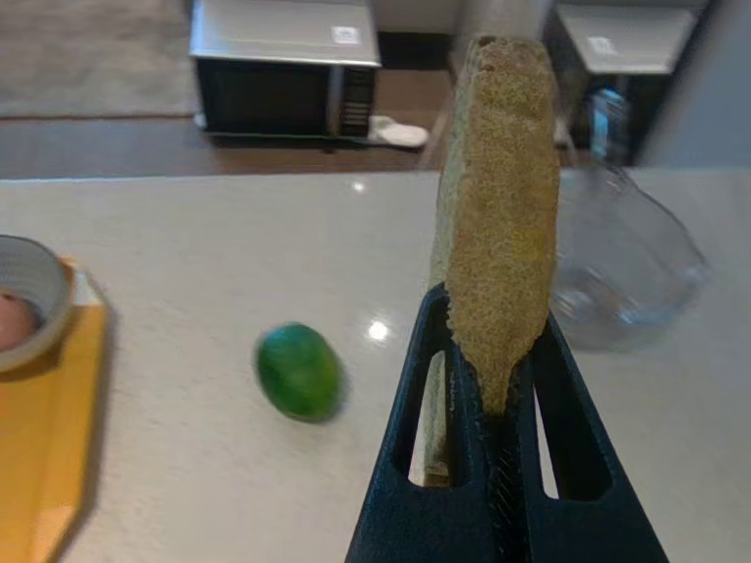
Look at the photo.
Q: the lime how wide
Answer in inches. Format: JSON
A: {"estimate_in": 2.6}
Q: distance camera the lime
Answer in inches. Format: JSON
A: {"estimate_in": 19.1}
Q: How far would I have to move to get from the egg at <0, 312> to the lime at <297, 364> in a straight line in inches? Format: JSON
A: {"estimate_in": 9.1}
